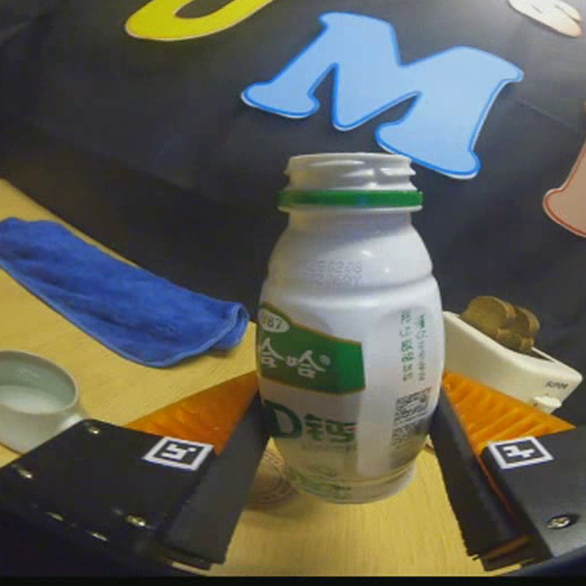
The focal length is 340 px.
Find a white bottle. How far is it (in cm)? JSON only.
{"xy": [349, 318], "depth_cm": 8.7}
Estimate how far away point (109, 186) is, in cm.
46.0
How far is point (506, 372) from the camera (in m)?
0.281
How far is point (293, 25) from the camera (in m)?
0.405
